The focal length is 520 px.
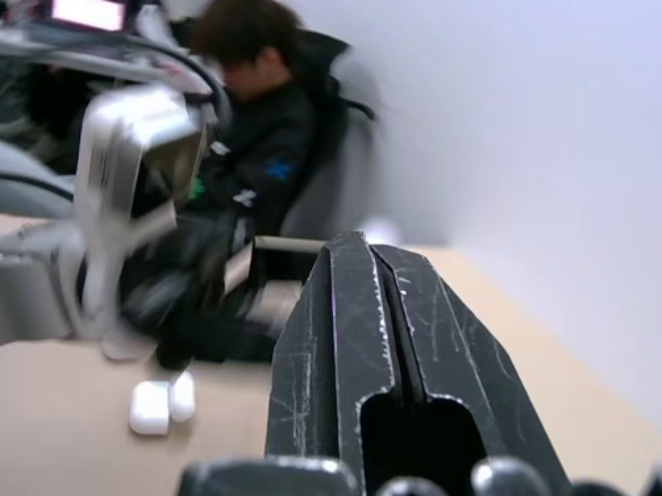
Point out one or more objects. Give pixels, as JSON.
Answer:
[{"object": "person", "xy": [266, 124]}]

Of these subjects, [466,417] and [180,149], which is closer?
[466,417]

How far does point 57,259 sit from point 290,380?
0.743ft

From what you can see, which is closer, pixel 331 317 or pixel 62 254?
pixel 331 317

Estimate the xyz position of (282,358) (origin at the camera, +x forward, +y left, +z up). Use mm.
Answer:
(66, 6, -14)

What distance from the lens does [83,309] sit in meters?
0.255

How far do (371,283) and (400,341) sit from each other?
1.0 cm

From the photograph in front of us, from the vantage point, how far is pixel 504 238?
2.788ft

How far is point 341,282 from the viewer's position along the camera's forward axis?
0.073 meters

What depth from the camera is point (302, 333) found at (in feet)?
0.224

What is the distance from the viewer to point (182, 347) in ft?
0.861

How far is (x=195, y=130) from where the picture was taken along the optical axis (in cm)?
22.0

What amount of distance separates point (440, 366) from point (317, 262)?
0.026 m

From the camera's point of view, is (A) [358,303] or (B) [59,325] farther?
(B) [59,325]

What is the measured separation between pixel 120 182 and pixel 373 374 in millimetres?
167

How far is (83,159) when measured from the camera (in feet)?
0.656

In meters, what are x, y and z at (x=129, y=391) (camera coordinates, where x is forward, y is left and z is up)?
(0.462, 0.178, -0.126)

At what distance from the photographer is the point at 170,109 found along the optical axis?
213 millimetres
